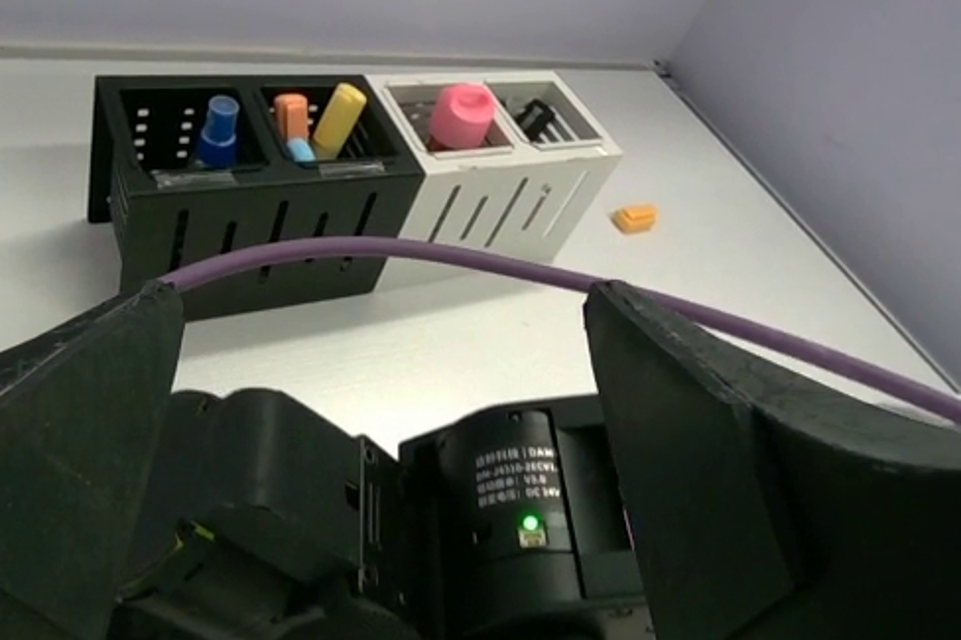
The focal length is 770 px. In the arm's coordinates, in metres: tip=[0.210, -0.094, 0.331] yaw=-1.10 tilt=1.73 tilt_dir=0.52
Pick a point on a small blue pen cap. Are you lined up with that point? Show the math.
Small blue pen cap: at (215, 148)
Spot straight below the gripper: (299, 484)
Offset right in the picture: about -0.056 m
Offset up in the picture: about 0.267 m
Picture right, in the arm's axes = (cos(yaw), sin(yaw)) = (cos(-1.10), sin(-1.10)) = (0.454, -0.891)
Picture up, in the arm's axes = (-sin(yaw), cos(yaw)) = (0.891, 0.454)
Move = offset right * picture right + offset up * picture up = -0.056 * (0.454, -0.891) + 0.267 * (0.891, 0.454) = (0.212, 0.171) m
Target = tip + move = (0.210, -0.094) + (0.212, 0.171) = (0.422, 0.077) m
Length of the move = sqrt(0.212^2 + 0.171^2) = 0.272 m
Lined up (within 0.02 m)? 0.272 >= 0.02, so no
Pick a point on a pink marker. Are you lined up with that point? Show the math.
Pink marker: at (465, 109)
Spot straight below the gripper: (299, 484)
Offset right in the picture: about 0.099 m
Offset up in the picture: about 0.347 m
Picture right, in the arm's axes = (cos(yaw), sin(yaw)) = (cos(-1.10), sin(-1.10)) = (0.454, -0.891)
Picture up, in the arm's axes = (-sin(yaw), cos(yaw)) = (0.891, 0.454)
Move = offset right * picture right + offset up * picture up = 0.099 * (0.454, -0.891) + 0.347 * (0.891, 0.454) = (0.354, 0.069) m
Target = tip + move = (0.210, -0.094) + (0.354, 0.069) = (0.564, -0.025) m
Length of the move = sqrt(0.354^2 + 0.069^2) = 0.361 m
Lined up (within 0.02 m)? 0.361 >= 0.02, so no
